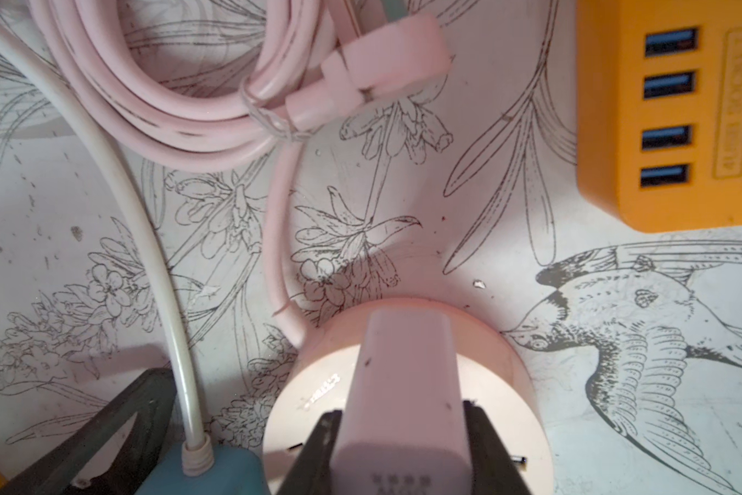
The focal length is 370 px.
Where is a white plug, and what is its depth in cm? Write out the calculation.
Position in the image: (403, 451)
Edge pixels: (338, 431), (466, 431)
Apparent size = 466 - 338 = 128 px
Real size: about 2.5 cm
Distance = focal length * real size / apparent size = 370 * 2.5 / 128 = 7.2 cm
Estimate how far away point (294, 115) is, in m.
0.114
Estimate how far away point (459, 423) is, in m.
0.076
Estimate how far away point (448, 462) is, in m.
0.069
